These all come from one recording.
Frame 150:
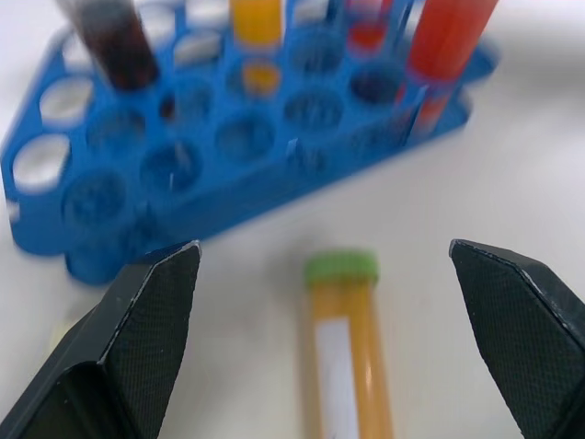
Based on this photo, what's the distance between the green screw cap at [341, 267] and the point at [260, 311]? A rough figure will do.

Roughly 2 in in a straight line.

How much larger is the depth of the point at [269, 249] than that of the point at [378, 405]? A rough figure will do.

The point at [269, 249] is 2 in farther back.

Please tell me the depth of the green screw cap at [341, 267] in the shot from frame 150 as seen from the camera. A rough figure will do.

6 in.

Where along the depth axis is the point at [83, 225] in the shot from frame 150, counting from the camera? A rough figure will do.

About 6 in from the camera.

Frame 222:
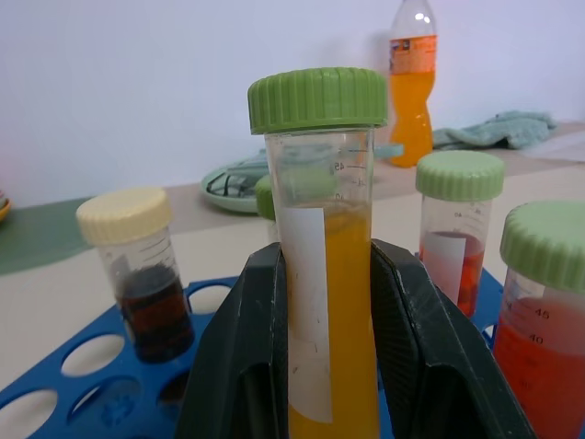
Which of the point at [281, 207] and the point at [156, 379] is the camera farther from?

It's the point at [156, 379].

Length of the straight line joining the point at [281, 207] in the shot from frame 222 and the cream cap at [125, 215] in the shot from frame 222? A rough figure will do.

Close to 3 in.

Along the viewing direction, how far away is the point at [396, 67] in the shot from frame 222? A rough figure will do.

About 19 in.

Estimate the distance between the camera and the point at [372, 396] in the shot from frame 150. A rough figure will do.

Roughly 5 in from the viewpoint.

